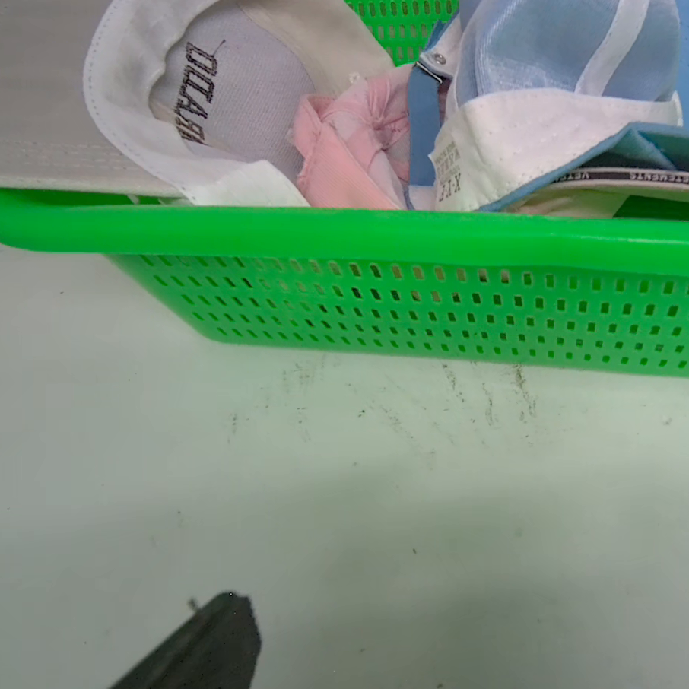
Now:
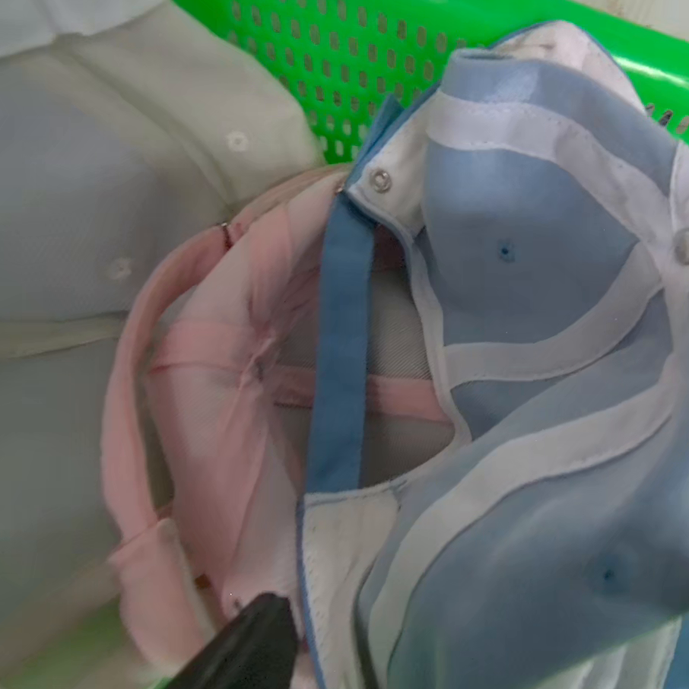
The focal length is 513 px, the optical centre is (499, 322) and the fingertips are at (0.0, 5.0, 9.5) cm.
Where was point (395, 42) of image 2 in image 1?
out of view
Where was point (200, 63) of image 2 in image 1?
[334, 17]
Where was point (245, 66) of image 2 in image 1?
[357, 22]
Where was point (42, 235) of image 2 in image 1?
[256, 96]
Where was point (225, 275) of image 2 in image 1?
[354, 89]
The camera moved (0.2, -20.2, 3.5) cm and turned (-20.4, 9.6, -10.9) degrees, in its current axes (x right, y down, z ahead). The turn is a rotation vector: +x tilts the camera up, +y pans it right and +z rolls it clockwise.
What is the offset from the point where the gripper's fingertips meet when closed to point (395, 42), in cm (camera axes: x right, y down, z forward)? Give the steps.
Match in image 1: out of view, so can't triangulate
Depth by eye ≈ 18.9 cm
Right of the camera ≈ -3.8 cm
Down from the camera ≈ -9.7 cm
From the fingertips = (right, down, depth) - fingertips = (-3.8, -9.7, 18.9) - (0.0, 5.0, 9.5) = (-3.8, -14.7, 9.4) cm
Between the fingers? no
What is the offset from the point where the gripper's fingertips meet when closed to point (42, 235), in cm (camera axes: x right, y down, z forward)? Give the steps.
Match in image 1: (256, 96)
Lens distortion: small
With the camera's turn undone = (256, 96) rotated by (20.4, -9.6, 10.9) degrees = (130, -305)
Parallax in y = -305 - 235 = -540 px
Pixels from centre = -305 - 322 = -627 px
Depth = (focal length × move down - pixels from centre × move ahead) / parallax = (513 × (-20.2) - (-627) × 3.5) / (-540) = (-10362.6 - (-2194.5)) / (-540) = -8168.1 / (-540) = 15.1 cm
Right of the camera ≈ -13.5 cm
Down from the camera ≈ -2.4 cm
From the fingertips = (right, down, depth) - fingertips = (-13.5, -2.4, 15.1) - (0.0, 5.0, 9.5) = (-13.5, -7.4, 5.6) cm
Between the fingers? no
